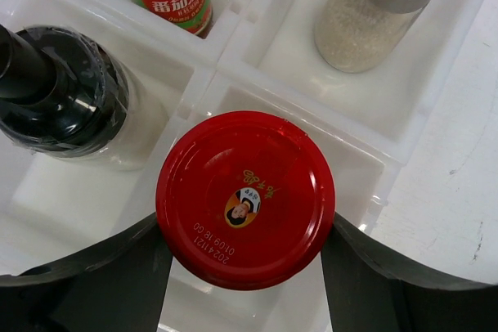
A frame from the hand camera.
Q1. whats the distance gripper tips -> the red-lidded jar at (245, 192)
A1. Around 0.035m

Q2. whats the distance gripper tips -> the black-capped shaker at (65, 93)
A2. Around 0.094m

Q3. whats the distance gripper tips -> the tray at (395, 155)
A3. Around 0.093m

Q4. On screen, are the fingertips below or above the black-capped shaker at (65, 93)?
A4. Below

